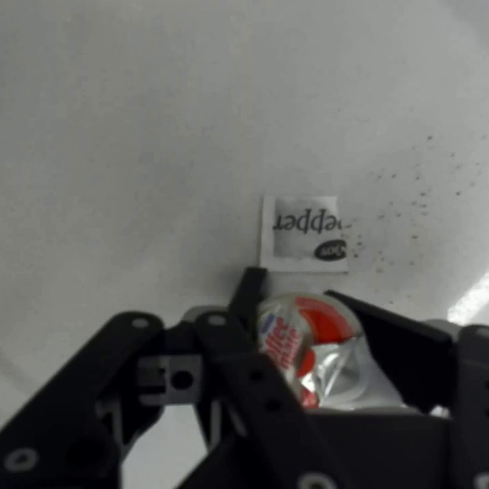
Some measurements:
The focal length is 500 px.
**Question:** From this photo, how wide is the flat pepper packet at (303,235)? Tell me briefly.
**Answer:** The flat pepper packet at (303,235) has a width of 28 millimeters.

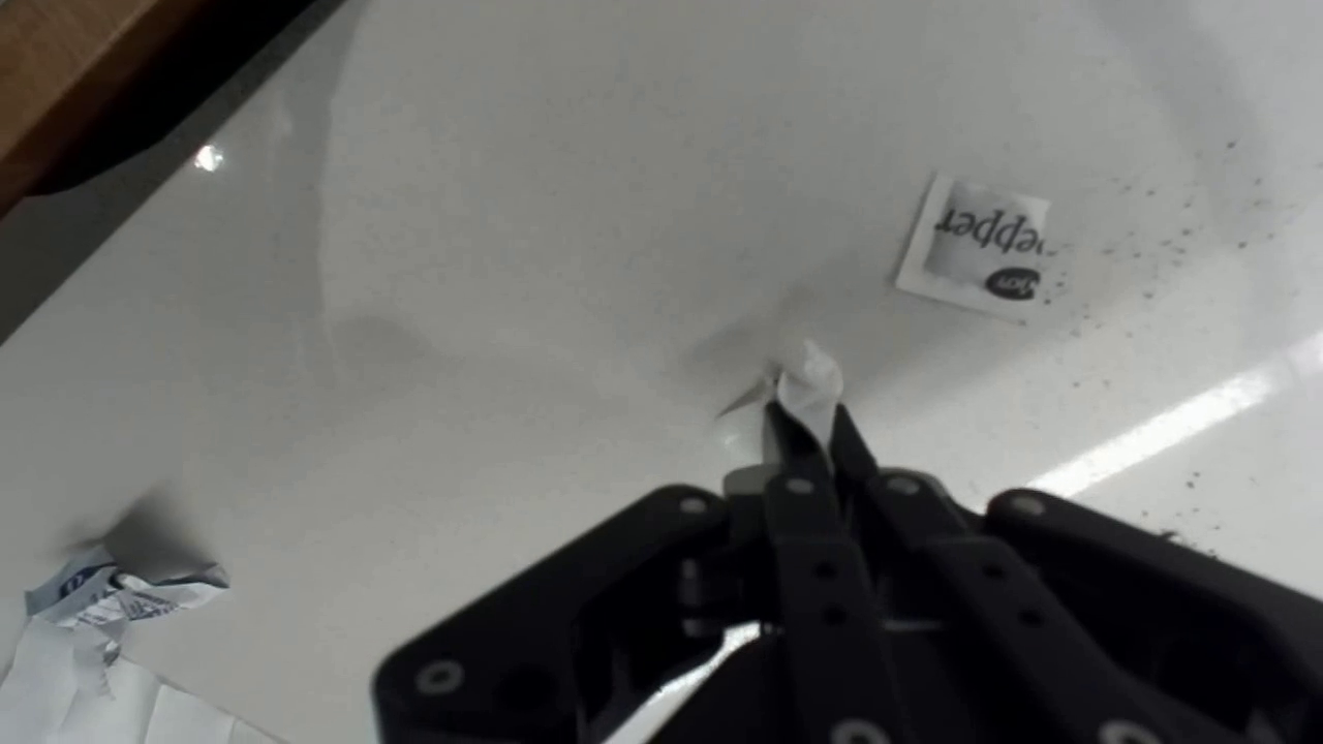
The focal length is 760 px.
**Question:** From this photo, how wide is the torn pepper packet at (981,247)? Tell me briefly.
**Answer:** The torn pepper packet at (981,247) has a width of 30 millimeters.

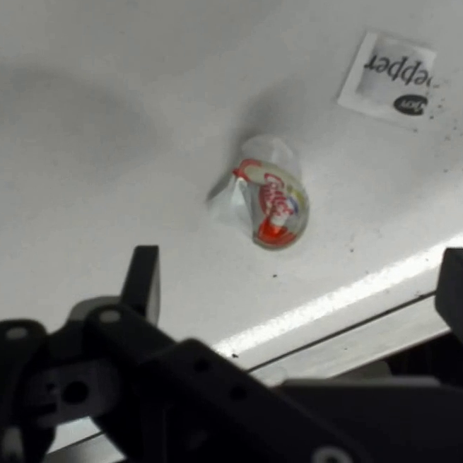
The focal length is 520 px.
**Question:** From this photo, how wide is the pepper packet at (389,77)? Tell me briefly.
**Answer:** The pepper packet at (389,77) has a width of 28 millimeters.

